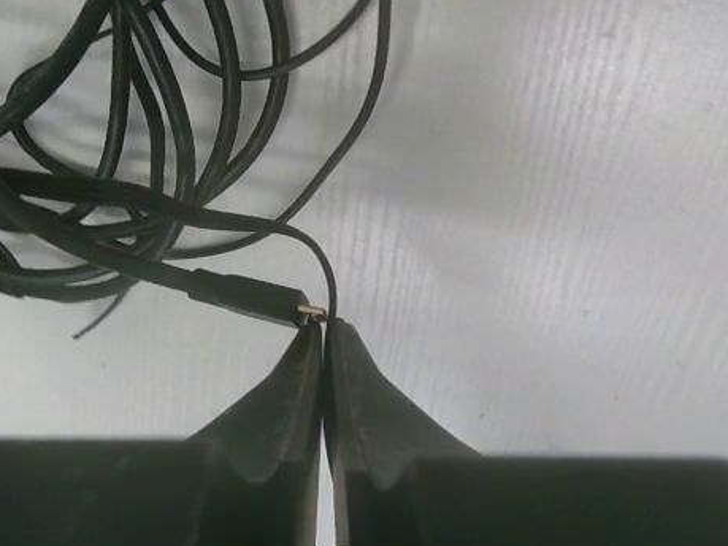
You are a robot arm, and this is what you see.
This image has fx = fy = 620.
Operator: Say which is nearer to the lens: pixel x=405, y=248 or pixel x=175, y=94.
Robot: Pixel x=175, y=94
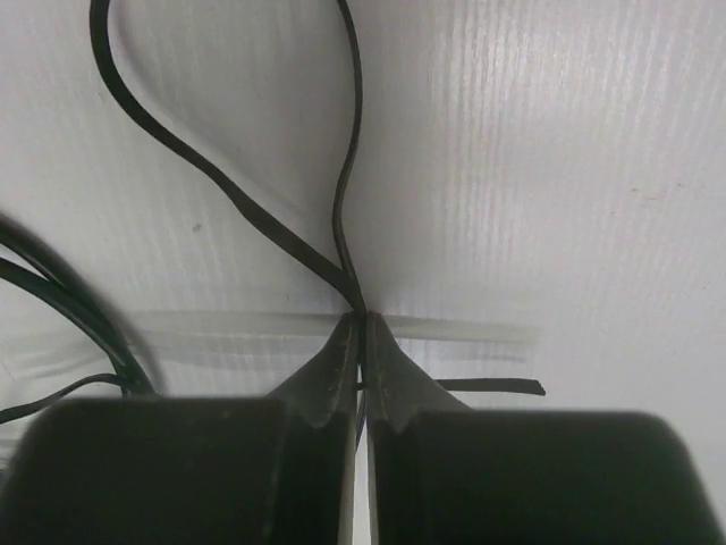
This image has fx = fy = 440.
Operator: Say which is nearer to the lens: pixel x=68, y=78 or pixel x=11, y=293.
Robot: Pixel x=68, y=78
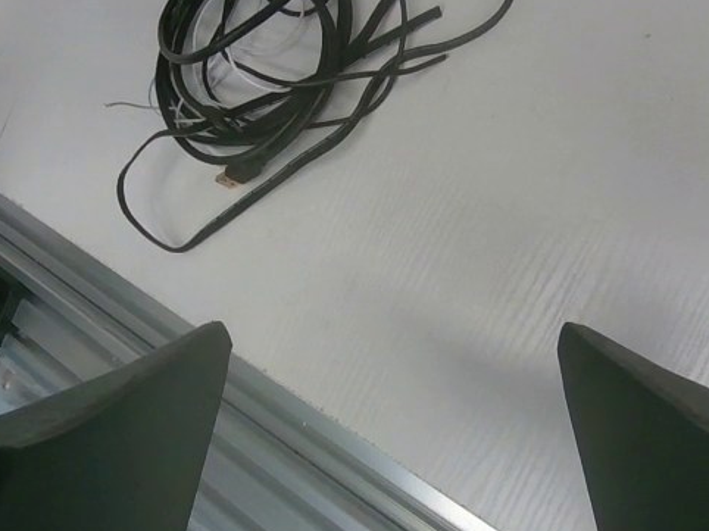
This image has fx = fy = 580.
Operator: Say which is nearer to the lens: pixel x=91, y=509 or pixel x=469, y=469.
Robot: Pixel x=91, y=509
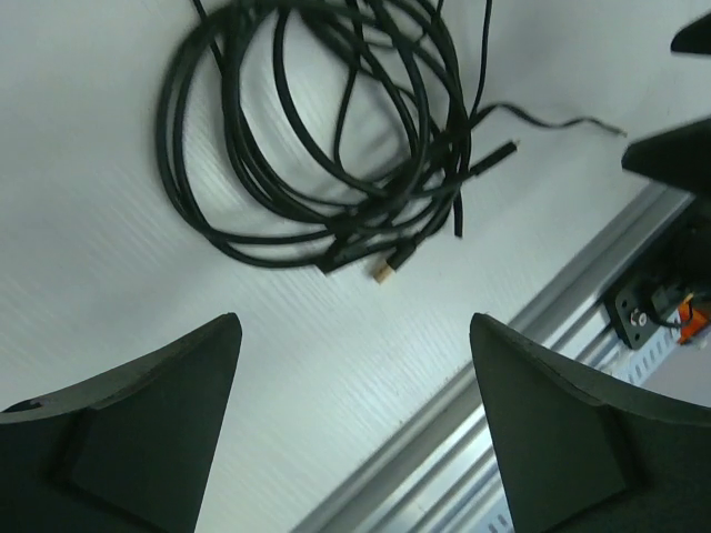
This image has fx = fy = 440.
Operator: Say which is nearer to the lens: pixel x=44, y=366 or pixel x=481, y=24.
Robot: Pixel x=44, y=366
